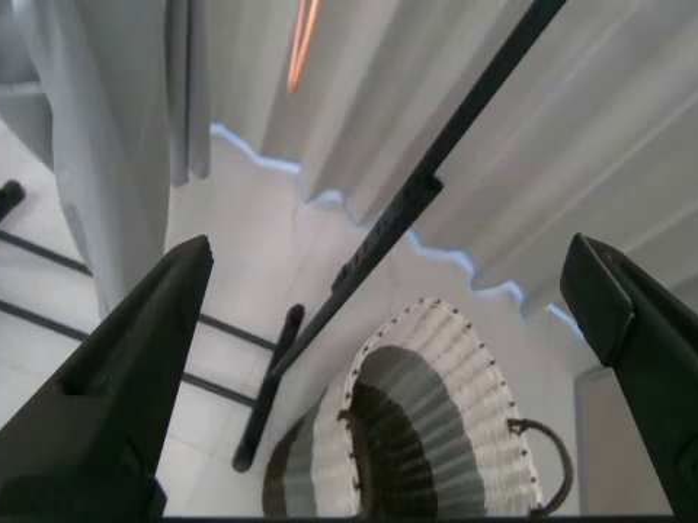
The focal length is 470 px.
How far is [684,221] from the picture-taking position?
114.8cm

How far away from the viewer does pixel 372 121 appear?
1213 millimetres

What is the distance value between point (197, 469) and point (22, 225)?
694 mm

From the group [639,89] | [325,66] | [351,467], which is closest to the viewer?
[351,467]

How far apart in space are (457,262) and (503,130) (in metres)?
0.554

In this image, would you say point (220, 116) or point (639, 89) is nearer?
point (639, 89)

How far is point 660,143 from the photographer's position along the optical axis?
1.015 m

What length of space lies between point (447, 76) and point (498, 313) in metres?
0.822

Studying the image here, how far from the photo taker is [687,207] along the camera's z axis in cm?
111.4

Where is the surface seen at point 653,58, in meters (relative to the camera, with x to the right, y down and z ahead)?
(0.595, -0.396, 0.895)

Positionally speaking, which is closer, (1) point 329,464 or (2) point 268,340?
(1) point 329,464

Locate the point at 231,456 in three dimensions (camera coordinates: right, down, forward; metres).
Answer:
(-0.252, 0.422, 1.010)

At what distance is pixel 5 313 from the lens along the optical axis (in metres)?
0.983

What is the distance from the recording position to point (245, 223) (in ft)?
4.381

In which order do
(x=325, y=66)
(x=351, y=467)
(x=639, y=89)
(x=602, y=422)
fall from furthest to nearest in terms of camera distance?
(x=602, y=422), (x=325, y=66), (x=639, y=89), (x=351, y=467)

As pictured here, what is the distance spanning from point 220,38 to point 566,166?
0.915m

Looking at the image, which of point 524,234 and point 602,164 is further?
point 524,234

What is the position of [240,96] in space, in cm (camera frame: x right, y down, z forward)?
(-30.0, -46.1, 130.5)

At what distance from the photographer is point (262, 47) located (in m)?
1.157

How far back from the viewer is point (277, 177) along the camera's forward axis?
1477mm

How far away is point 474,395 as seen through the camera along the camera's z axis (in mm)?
868

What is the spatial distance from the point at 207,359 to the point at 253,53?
0.767m

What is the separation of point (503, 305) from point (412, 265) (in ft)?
1.174
